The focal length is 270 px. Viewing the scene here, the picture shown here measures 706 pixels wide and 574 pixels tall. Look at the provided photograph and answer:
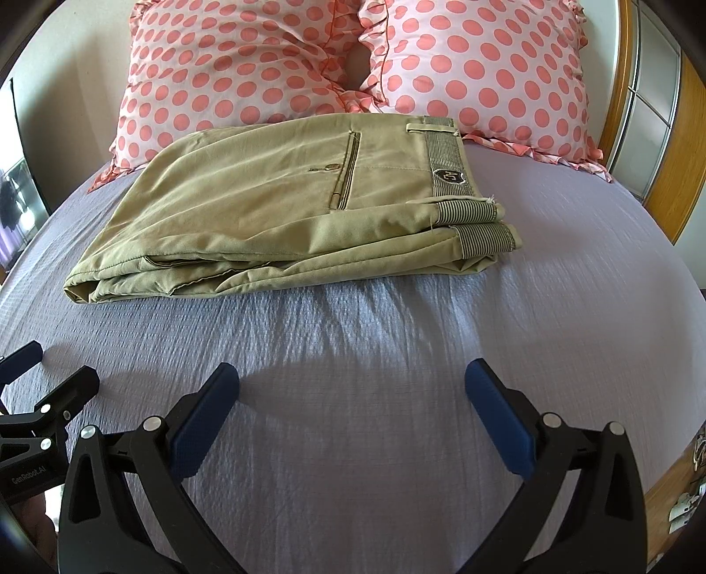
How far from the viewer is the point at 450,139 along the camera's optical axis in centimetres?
21.5

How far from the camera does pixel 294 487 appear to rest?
8.0 centimetres

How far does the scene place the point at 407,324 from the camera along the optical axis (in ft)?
0.414

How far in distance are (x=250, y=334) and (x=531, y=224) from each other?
0.215 m

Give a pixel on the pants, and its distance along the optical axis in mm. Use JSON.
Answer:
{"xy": [274, 212], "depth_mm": 153}

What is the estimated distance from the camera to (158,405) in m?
0.096

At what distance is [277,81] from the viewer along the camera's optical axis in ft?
0.956

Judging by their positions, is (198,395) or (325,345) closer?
(198,395)

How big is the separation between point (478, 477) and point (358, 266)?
106 millimetres

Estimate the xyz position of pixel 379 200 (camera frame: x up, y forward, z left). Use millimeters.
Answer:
(53, 161, -17)

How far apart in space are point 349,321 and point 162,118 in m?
0.420

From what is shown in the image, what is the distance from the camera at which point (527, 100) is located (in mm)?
243

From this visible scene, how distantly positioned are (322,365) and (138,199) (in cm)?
23.3

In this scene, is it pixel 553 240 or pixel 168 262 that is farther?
pixel 553 240

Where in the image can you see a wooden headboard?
[675,177]

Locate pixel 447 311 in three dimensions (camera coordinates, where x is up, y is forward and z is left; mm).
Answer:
(-12, 131, -48)

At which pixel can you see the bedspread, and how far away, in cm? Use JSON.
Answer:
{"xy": [397, 353], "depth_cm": 11.7}

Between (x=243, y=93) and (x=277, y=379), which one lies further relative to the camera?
(x=243, y=93)

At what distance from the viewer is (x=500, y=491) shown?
7.3 centimetres

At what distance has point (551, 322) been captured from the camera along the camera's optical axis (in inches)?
4.86
